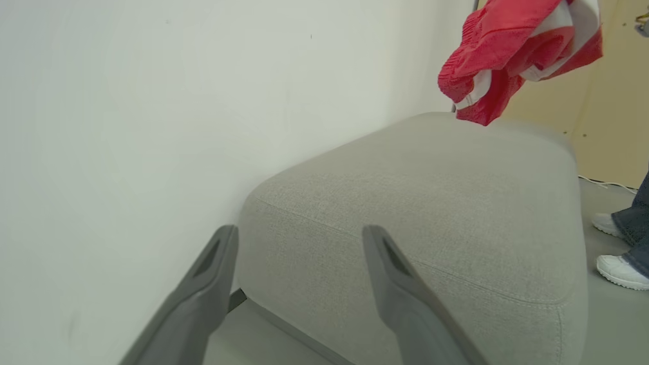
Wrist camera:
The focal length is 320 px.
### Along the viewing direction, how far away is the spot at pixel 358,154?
Around 70 cm

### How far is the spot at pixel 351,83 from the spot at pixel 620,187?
Around 151 cm

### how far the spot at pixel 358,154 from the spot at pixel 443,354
Around 64 cm

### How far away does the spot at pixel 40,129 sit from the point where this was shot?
Around 35 cm

